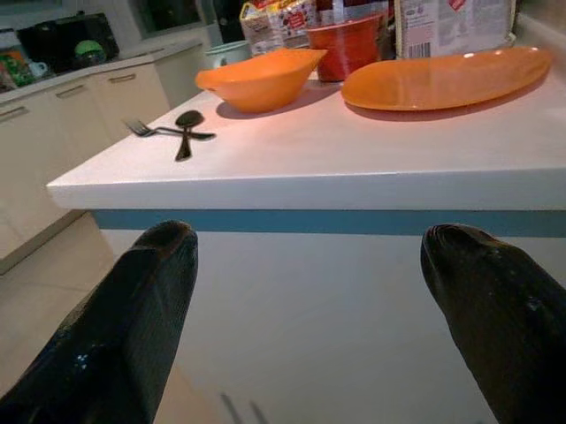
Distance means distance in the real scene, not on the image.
The Euclidean distance from the point at (x=312, y=250) to the point at (x=339, y=251) measures 3 cm.
The Euclidean distance from the point at (x=379, y=42) to the point at (x=378, y=120) measures 23 cm.
The Euclidean distance from the point at (x=559, y=14) to the point at (x=187, y=163) measures 45 cm.
The camera sees the point at (x=312, y=250) at a depth of 37 cm.
Comparing how far the point at (x=514, y=142) and the point at (x=339, y=251) are from the camera, the nearer is the point at (x=514, y=142).
